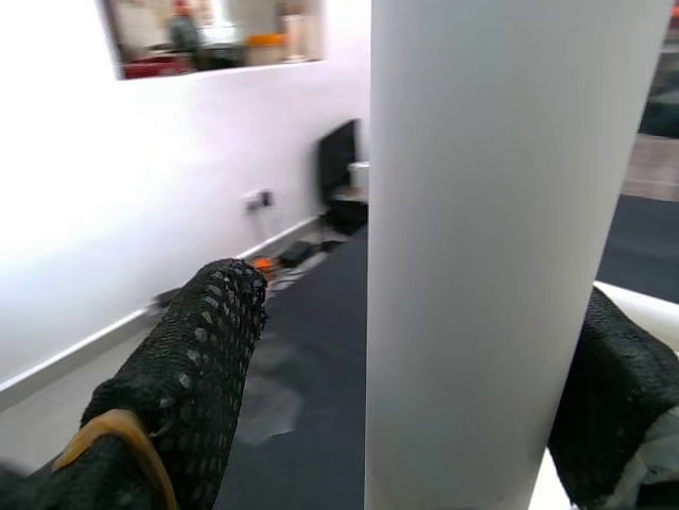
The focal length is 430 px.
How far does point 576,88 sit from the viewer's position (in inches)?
1.98

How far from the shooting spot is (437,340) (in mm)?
62

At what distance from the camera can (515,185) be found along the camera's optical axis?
0.177ft

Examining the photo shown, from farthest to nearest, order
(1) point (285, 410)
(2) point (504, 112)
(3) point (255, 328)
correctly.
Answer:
(1) point (285, 410)
(3) point (255, 328)
(2) point (504, 112)

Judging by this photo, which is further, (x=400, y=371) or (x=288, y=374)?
(x=288, y=374)

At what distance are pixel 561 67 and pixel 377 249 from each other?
34 mm

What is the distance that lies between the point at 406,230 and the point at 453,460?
37mm

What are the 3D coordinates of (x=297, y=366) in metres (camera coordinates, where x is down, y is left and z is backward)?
(0.101, 0.037, -0.374)

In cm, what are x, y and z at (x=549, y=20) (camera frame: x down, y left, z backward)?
(-2.6, -2.4, -4.8)

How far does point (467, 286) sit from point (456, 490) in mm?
35

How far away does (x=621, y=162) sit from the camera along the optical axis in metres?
0.06

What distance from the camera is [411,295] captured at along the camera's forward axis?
0.06 meters

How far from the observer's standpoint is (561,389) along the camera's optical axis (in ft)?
0.22

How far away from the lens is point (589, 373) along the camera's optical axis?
0.217ft

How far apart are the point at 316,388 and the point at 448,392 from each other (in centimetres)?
30.4

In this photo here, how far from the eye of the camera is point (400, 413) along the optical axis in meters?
0.07

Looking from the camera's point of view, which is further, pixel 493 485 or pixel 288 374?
pixel 288 374

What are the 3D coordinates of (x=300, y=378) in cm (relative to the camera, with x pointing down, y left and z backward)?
(10.8, 3.3, -36.0)

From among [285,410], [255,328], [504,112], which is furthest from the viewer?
[285,410]

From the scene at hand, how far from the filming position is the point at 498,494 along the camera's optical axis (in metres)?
0.07

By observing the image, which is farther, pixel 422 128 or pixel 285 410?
pixel 285 410

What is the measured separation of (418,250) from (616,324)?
1.37 inches
